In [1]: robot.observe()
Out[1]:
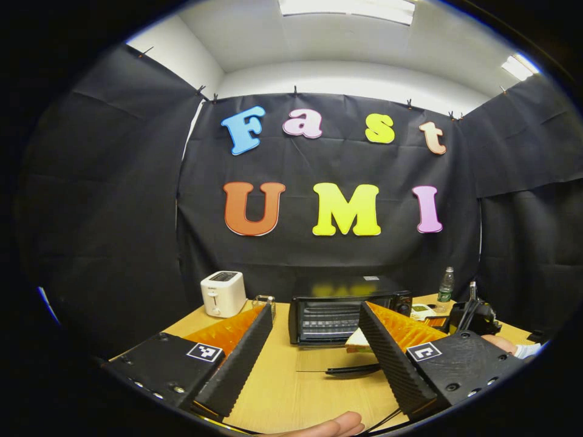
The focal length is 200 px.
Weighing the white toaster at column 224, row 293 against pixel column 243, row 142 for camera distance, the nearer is the white toaster at column 224, row 293.
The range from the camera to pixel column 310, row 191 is 36.3 inches.
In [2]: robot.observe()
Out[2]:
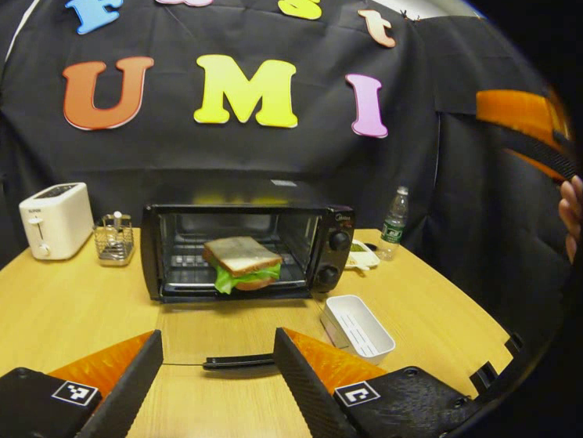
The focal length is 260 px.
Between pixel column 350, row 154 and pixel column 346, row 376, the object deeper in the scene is pixel column 350, row 154.
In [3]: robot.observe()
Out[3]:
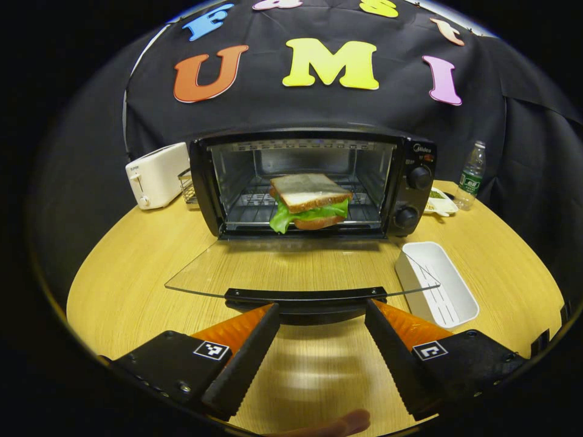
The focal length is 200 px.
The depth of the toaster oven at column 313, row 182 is 11.8 inches.
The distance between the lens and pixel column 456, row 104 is 16.1 inches.
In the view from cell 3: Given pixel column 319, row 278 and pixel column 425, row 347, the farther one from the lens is pixel column 319, row 278.
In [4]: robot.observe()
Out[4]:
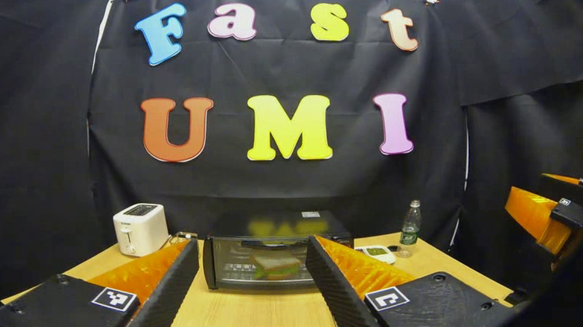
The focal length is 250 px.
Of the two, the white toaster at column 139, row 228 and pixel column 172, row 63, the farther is pixel column 172, row 63.
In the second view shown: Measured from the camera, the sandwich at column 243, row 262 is 14.9 inches away.
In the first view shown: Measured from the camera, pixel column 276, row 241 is 35.2 inches away.
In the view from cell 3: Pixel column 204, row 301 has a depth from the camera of 8.5 inches.
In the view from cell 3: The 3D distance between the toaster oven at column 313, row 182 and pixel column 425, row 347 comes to 11.1 inches.
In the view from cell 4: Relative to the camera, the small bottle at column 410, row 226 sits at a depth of 24.7 inches.
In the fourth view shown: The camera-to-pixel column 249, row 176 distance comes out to 36.1 inches.
